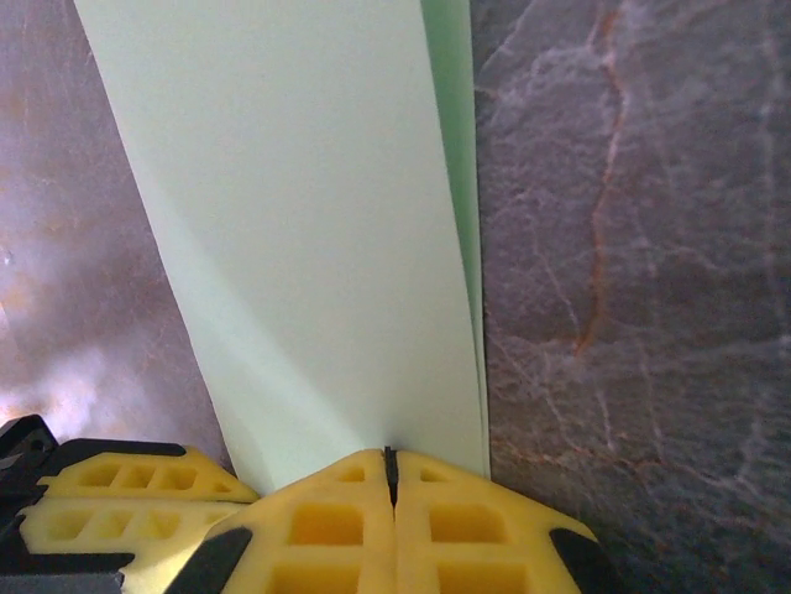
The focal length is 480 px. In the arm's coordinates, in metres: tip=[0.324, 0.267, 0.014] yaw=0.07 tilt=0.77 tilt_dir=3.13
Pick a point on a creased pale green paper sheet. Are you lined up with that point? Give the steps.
Creased pale green paper sheet: pixel (278, 124)
Going straight down, the gripper lands at: (402, 474)
Gap right in the picture ≈ -0.028 m
Gap up in the picture ≈ 0.063 m
Picture right, in the arm's axes = (cos(yaw), sin(yaw)) = (cos(0.07), sin(0.07)) = (0.998, 0.070)
Picture up, in the arm's axes = (-sin(yaw), cos(yaw)) = (-0.070, 0.998)
Move = gap right * picture right + gap up * picture up = -0.028 * (0.998, 0.070) + 0.063 * (-0.070, 0.998) = (-0.032, 0.061) m
Target = tip + move = (0.324, 0.267) + (-0.032, 0.061) = (0.292, 0.328) m
Distance to move = sqrt((-0.032)^2 + 0.061^2) = 0.069 m
Lined up (within 0.02 m)? 0.069 >= 0.02, so no
